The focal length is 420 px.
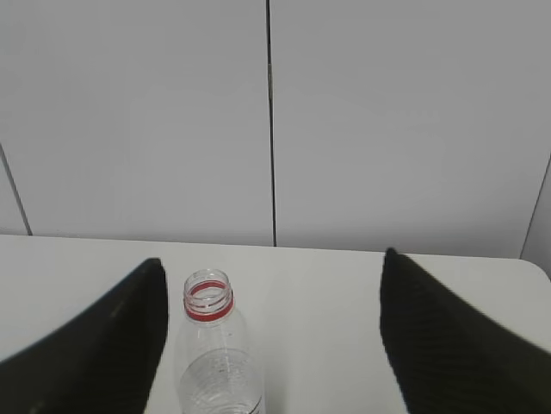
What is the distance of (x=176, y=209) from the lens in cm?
66.5

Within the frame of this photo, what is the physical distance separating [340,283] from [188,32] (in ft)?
1.25

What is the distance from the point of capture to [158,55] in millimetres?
549

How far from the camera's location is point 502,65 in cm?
52.6

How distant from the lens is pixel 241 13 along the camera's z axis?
0.52 metres

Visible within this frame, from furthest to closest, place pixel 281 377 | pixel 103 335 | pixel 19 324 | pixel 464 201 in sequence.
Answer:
pixel 464 201 > pixel 19 324 > pixel 281 377 > pixel 103 335

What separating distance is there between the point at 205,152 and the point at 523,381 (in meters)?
0.57

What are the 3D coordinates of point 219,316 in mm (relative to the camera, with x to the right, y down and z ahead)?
(-36, 78, 262)

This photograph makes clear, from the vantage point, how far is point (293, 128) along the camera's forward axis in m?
0.58

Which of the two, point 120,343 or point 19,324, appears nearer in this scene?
point 120,343

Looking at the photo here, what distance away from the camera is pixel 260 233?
667 mm

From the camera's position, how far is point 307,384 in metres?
0.45

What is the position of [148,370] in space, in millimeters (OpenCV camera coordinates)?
(-31, 43, 102)

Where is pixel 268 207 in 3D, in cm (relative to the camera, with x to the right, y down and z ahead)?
(-1.4, 2.5, 64.0)

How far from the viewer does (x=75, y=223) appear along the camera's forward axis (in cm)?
69.6

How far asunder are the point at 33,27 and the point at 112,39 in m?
0.10

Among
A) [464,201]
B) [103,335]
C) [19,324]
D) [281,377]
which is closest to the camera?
[103,335]

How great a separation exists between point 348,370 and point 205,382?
0.23 metres

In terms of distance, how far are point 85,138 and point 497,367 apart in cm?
64.2

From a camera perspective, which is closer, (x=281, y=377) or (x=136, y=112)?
(x=281, y=377)

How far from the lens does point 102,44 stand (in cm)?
54.9

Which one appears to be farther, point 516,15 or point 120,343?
point 516,15
